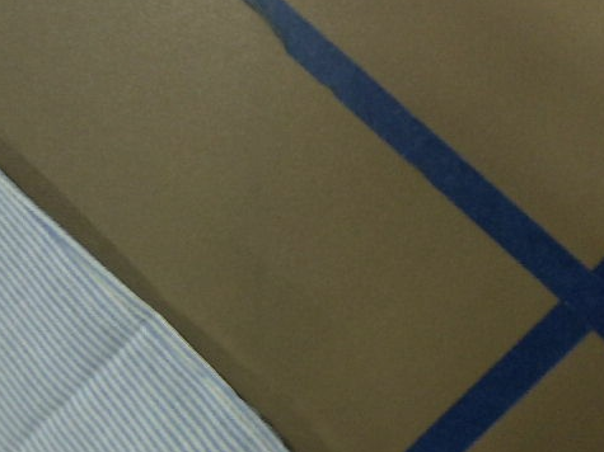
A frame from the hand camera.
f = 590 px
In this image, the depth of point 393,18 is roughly 16cm.
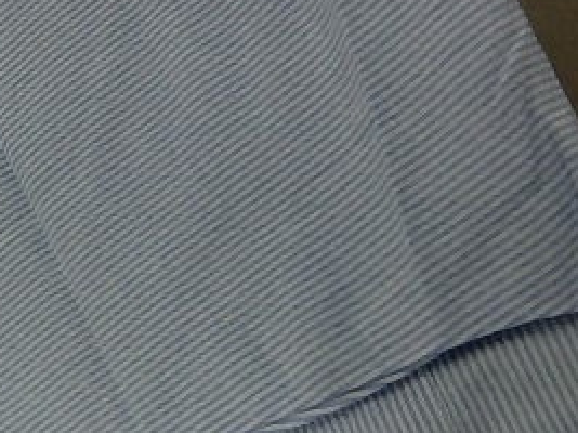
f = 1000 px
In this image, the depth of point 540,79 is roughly 27cm.
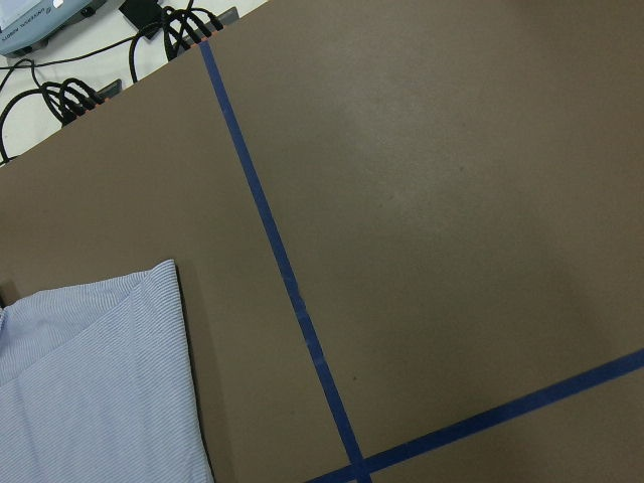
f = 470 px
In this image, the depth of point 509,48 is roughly 36cm.
